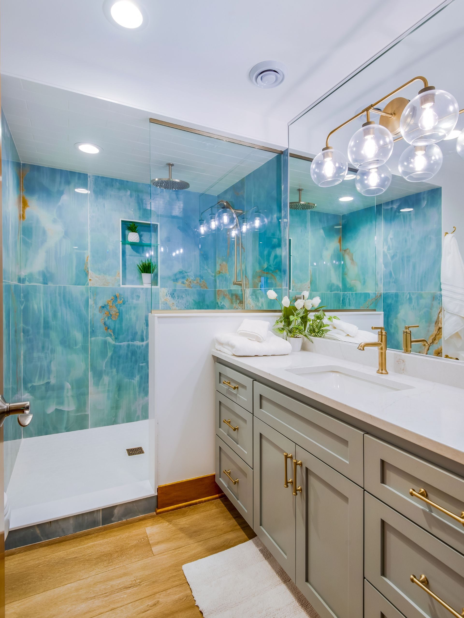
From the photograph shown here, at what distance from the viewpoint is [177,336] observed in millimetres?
2066

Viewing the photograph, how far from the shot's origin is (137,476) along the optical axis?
2.18 metres

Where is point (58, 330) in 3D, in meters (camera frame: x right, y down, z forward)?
(-1.50, 0.18, 2.86)

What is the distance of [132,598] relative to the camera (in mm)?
1410

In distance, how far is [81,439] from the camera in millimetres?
2773

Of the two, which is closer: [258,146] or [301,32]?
[301,32]

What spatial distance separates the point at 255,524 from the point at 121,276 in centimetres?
231

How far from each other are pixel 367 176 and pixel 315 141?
61cm

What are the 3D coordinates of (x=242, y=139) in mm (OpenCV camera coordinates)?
(70, -1154, 2264)

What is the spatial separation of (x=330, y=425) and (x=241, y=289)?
1.39m

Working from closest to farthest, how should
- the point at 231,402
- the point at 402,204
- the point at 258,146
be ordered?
1. the point at 402,204
2. the point at 231,402
3. the point at 258,146

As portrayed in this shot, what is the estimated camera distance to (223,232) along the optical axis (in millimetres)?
2342

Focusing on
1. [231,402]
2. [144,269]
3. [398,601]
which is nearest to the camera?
[398,601]

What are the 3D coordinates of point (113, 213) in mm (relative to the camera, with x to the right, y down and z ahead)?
(-1090, -884, 3055)

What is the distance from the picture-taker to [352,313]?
188 centimetres

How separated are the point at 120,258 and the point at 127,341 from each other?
787mm

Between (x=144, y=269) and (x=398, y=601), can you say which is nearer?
(x=398, y=601)

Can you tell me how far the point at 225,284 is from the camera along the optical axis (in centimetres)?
230

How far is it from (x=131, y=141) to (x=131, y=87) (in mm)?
447

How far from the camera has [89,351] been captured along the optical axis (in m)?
2.98

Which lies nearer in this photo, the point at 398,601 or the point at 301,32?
the point at 398,601

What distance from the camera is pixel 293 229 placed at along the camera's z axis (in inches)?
91.6

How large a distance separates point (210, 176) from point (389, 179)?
1194 mm
